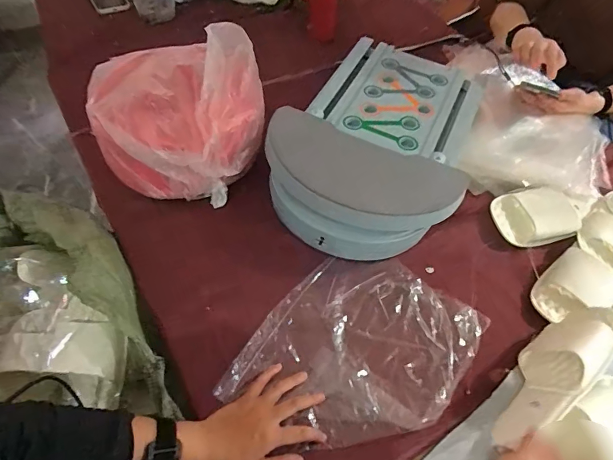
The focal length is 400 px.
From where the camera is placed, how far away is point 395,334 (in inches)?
22.96

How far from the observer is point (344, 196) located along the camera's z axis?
0.59 metres

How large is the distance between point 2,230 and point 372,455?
0.66 metres

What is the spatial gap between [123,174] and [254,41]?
561 millimetres

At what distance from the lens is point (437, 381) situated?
544 millimetres

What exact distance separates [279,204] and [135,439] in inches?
14.21

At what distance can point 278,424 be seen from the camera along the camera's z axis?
0.48 m

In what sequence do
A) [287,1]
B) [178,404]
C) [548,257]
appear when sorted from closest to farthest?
[178,404]
[548,257]
[287,1]

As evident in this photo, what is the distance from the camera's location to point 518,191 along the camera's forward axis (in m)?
0.72

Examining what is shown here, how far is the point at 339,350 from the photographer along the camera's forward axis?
56.8 cm

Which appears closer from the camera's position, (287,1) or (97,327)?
(97,327)

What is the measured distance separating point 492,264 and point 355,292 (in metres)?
0.24

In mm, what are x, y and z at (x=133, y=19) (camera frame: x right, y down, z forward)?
(-436, -530, 1021)

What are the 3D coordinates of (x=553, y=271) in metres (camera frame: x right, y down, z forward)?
(0.385, 0.065, 0.632)

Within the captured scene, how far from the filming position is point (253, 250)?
0.66 metres

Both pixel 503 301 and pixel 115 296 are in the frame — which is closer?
pixel 115 296

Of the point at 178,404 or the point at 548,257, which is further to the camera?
the point at 548,257

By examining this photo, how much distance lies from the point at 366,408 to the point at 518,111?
2.327 ft

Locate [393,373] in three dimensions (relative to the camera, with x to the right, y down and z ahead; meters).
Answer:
(0.119, 0.197, 0.554)

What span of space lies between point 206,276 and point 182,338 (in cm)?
10.8

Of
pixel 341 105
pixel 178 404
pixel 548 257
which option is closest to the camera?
pixel 178 404

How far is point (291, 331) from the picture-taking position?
0.57 metres

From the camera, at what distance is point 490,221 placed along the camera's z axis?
27.91 inches
